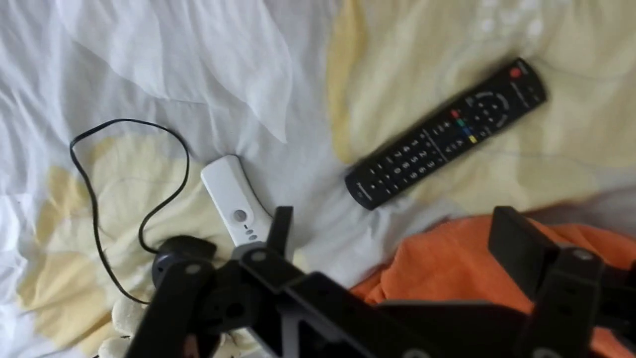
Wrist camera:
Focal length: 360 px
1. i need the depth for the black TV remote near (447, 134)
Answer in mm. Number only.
364
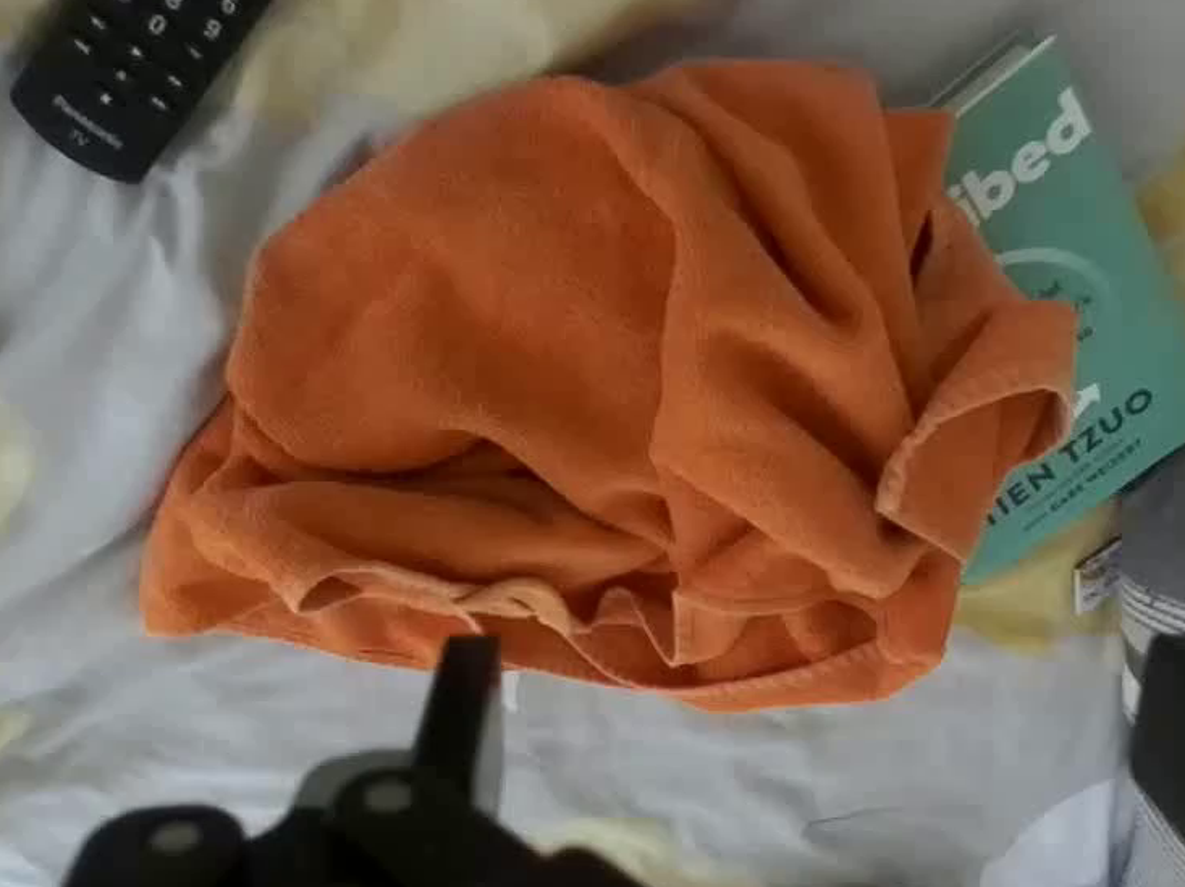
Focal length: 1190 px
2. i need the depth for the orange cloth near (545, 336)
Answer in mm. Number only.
435
